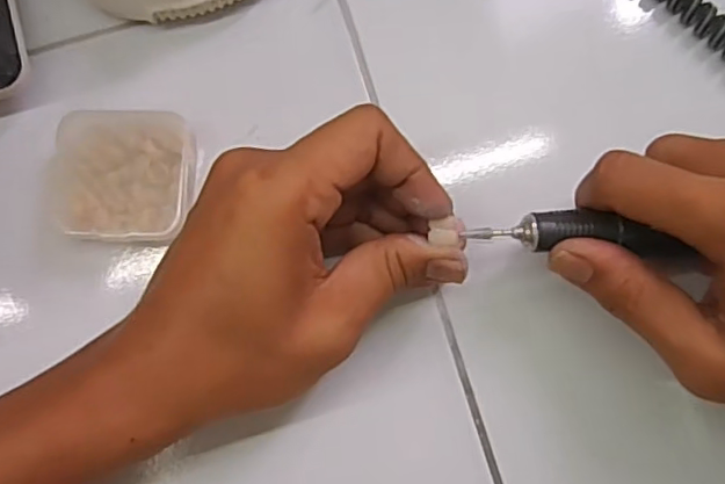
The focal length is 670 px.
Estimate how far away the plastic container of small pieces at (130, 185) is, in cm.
29.2
